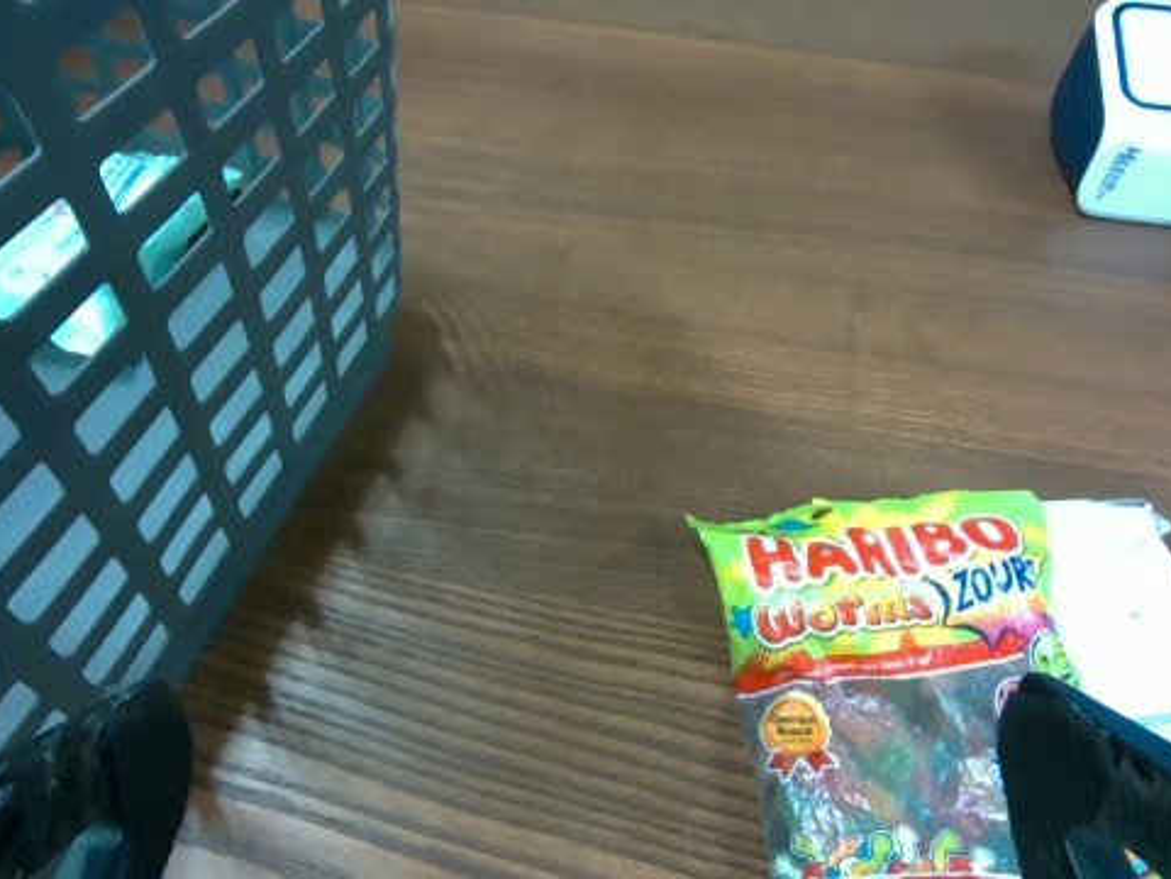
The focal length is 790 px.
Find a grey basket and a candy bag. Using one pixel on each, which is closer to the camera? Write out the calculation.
Grey basket: pixel (57, 489), depth ≈ 18.6 cm
Candy bag: pixel (886, 589), depth ≈ 28.9 cm
Compare the depths: 18.6 < 28.9
Closer: grey basket
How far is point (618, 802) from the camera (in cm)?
28.0
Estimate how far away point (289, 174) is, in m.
0.24
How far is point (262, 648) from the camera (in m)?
0.31
